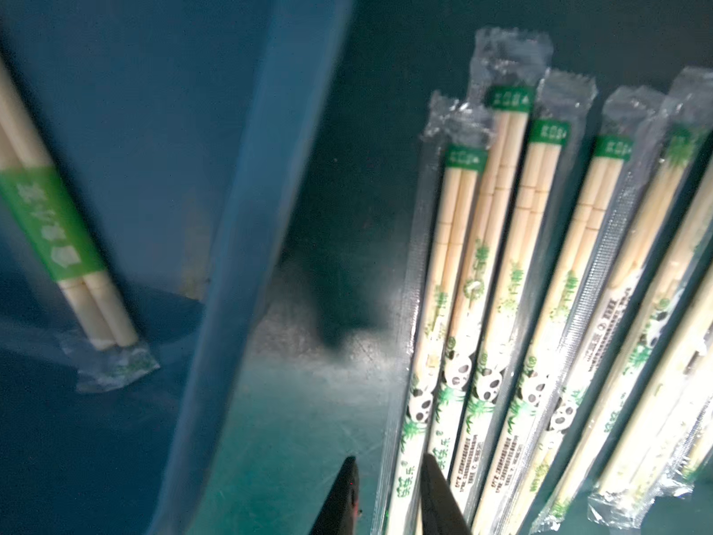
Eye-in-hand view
Prompt: If the gripper moves 9 millimetres in the direction it points, is it still short of the solid green label located at (72, 262), or not?
Options: No | Yes
Response: Yes

Prompt: For alignment with the solid green label located at (72, 262), how should the TCP move sideways and vertically in the tool frame?
Options: 97 millimetres to the left and 51 millimetres down | 97 millimetres to the right and 51 millimetres up | 97 millimetres to the right and 51 millimetres down | 97 millimetres to the left and 51 millimetres up
Response: 97 millimetres to the left and 51 millimetres up

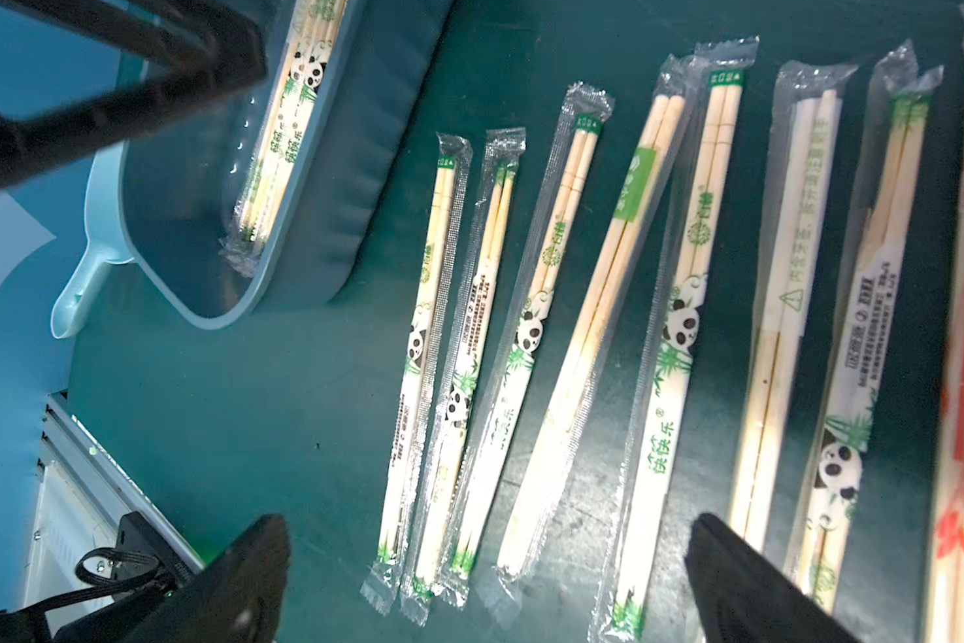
Prompt: If the gripper moves 90 millimetres in the direction it points, is it still short of the solid green label located at (646, 154), or not?
Options: Yes | No
Response: Yes

Prompt: For alignment with the solid green label located at (646, 154), how should the TCP move sideways and vertically in the tool frame?
Options: 66 millimetres to the right and 59 millimetres up | 66 millimetres to the right and 59 millimetres down | 66 millimetres to the left and 59 millimetres up | 66 millimetres to the left and 59 millimetres down
Response: 66 millimetres to the right and 59 millimetres up

